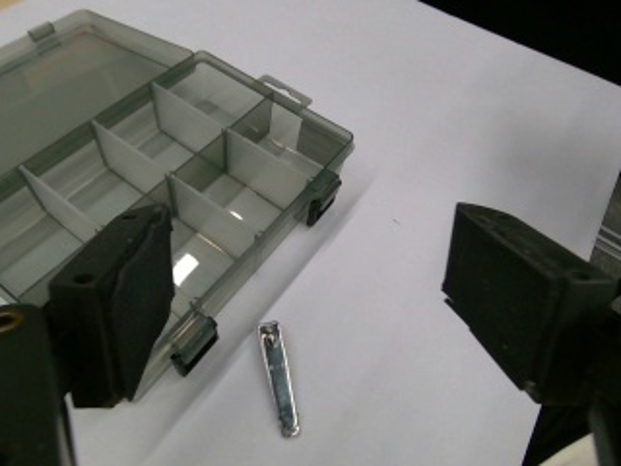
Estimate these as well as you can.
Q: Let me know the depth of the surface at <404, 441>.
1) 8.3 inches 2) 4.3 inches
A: 1) 8.3 inches
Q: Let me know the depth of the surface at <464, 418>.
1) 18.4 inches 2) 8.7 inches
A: 2) 8.7 inches
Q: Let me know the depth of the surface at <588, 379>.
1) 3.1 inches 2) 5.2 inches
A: 1) 3.1 inches
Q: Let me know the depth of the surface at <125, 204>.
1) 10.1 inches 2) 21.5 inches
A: 1) 10.1 inches
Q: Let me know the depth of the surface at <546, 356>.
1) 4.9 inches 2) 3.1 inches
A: 2) 3.1 inches
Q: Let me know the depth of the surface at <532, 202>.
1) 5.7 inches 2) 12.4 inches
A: 2) 12.4 inches
